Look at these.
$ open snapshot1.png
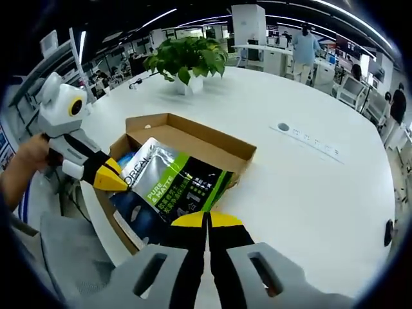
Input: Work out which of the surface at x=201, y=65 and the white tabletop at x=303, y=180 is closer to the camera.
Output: white tabletop at x=303, y=180
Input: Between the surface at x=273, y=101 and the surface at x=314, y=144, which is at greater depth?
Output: surface at x=273, y=101
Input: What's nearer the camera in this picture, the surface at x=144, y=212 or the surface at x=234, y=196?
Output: surface at x=144, y=212
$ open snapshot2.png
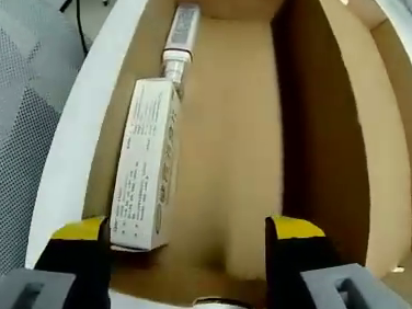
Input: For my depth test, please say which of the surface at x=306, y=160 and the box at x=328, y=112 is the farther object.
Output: surface at x=306, y=160
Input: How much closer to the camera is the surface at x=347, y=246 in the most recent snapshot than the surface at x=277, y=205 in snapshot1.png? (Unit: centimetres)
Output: 12.5
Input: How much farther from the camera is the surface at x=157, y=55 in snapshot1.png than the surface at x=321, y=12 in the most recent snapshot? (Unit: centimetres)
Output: 30.1
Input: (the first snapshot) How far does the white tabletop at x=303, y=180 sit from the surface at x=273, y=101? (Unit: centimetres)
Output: 37.2
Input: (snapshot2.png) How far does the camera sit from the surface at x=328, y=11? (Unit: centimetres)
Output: 15.5
